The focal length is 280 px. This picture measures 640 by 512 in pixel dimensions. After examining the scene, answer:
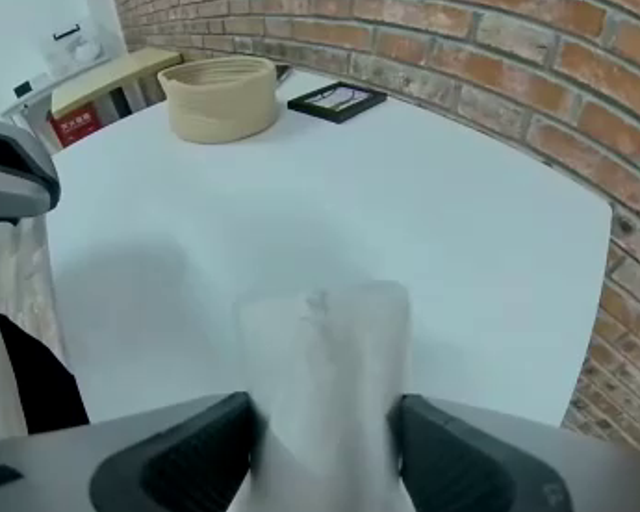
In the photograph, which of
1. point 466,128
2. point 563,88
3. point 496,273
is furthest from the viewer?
point 466,128

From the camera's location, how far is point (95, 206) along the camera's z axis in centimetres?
30.7

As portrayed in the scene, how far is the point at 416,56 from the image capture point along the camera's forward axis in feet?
1.342

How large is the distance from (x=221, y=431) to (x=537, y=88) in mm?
495

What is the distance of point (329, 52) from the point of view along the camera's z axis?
53.2cm

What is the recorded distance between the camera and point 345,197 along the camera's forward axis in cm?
29.4

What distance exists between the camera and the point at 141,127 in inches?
17.84

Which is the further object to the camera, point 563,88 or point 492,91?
point 492,91

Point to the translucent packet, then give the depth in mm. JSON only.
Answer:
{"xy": [320, 375], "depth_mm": 85}

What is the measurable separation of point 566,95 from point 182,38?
1315 mm

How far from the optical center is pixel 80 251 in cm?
25.9

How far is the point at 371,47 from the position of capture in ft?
1.498

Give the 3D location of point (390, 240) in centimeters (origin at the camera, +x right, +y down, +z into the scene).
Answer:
(6.4, -1.5, 25.3)

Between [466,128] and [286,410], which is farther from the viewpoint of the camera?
[466,128]

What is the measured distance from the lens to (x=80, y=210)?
30.6cm

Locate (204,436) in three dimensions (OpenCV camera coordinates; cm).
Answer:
(-3.1, 4.8, 6.3)

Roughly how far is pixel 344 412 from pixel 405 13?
55.5 cm

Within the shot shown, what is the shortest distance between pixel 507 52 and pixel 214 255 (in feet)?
1.517
